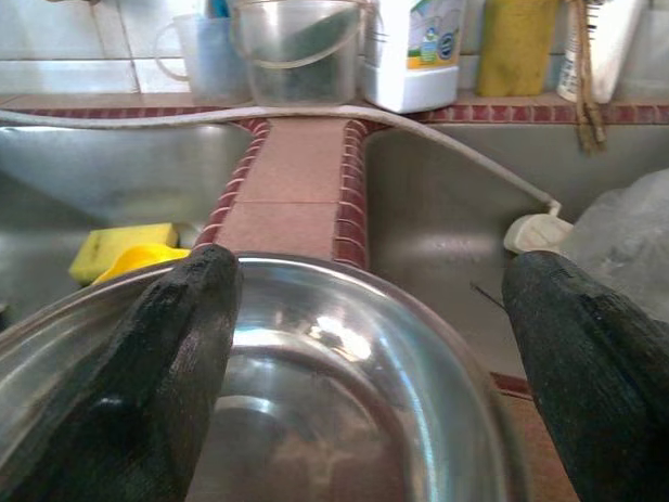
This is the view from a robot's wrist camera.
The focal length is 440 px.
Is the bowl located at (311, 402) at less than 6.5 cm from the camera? No
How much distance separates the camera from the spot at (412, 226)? 45.8 cm
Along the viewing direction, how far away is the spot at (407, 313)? 14.0 cm
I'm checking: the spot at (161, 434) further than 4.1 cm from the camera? Yes
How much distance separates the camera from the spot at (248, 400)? 15.4 cm
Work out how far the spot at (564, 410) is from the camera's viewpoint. 7.5 cm
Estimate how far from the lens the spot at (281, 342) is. 16.2 cm
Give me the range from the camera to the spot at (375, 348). 14.6 cm
